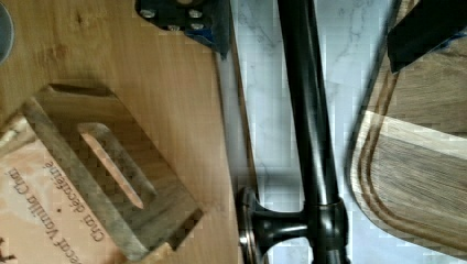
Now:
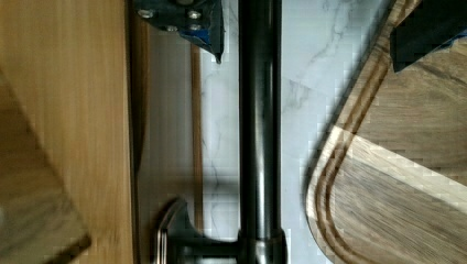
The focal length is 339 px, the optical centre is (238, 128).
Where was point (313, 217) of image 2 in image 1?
[358, 191]
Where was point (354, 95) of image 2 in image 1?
[379, 82]
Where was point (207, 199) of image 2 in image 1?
[261, 192]
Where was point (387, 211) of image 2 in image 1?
[422, 177]
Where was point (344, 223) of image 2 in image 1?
[386, 193]
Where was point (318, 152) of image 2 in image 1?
[354, 134]
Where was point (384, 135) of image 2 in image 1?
[410, 112]
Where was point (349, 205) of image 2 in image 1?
[388, 176]
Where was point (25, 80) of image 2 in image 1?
[139, 98]
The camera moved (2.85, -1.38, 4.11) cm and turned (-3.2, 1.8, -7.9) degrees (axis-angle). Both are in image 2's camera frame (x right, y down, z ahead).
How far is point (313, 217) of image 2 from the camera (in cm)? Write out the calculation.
In image 1: (358, 191)
Lens distortion: small
Corrected for the turn = (358, 191) rotated by (3.2, -1.8, 7.9) degrees = (337, 186)
Shift in y = 186 - 217 = -31 px
Pixels from centre = 186 - 128 = 58 px
Depth = (focal length · move down - pixels from centre · move ahead) / shift = (339 · (-1.38) - 58 · 4.11) / (-31) = (-467.82 - 238.38) / (-31) = -706.2 / (-31) = 22.8 cm
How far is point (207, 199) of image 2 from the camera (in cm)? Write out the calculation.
In image 1: (261, 192)
Lens distortion: small
Corrected for the turn = (261, 192) rotated by (3.2, -1.8, 7.9) degrees = (243, 174)
Shift in x = 243 - 207 = 36 px
Pixels from centre = 243 - 238 = 5 px
Depth = (focal length · move right - pixels from centre · move ahead) / shift = (339 · 2.85 - 5 · 4.11) / 36 = (966.15 - 20.55) / 36 = 945.6 / 36 = 26.3 cm
